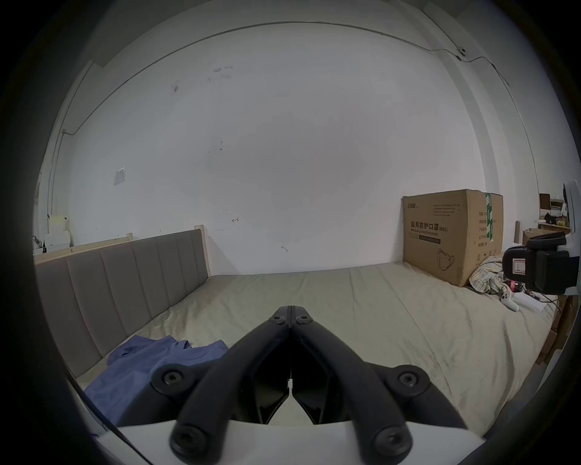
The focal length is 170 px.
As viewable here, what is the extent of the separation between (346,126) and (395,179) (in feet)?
1.747

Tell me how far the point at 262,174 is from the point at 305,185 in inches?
11.92

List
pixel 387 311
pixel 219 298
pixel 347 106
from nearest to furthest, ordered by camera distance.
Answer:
pixel 387 311
pixel 219 298
pixel 347 106

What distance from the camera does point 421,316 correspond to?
0.462 meters

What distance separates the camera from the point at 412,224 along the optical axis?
1.022 metres

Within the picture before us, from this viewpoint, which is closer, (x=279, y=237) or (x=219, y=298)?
(x=219, y=298)

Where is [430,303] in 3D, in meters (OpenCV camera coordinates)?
(0.582, 0.295, 0.520)

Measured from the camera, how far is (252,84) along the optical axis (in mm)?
1039

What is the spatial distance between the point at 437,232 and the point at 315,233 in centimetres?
79.2

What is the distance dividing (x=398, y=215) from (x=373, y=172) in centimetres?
37.4

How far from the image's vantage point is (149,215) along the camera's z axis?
117.1 cm

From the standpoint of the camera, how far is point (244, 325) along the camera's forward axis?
0.561 metres

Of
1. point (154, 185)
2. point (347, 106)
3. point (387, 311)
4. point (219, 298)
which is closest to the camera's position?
point (387, 311)

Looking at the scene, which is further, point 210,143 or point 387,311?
point 210,143

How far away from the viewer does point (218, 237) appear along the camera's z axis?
1180mm

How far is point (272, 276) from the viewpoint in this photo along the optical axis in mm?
1110

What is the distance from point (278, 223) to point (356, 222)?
1.785 ft

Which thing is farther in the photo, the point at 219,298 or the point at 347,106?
the point at 347,106

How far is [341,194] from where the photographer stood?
1.127 m

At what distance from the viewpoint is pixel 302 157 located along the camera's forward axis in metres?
1.104

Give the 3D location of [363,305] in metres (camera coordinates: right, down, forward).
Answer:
(0.307, 0.303, 0.641)

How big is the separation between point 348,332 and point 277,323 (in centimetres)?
52.4

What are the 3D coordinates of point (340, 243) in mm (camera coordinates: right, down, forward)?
(346, 73, 1162)
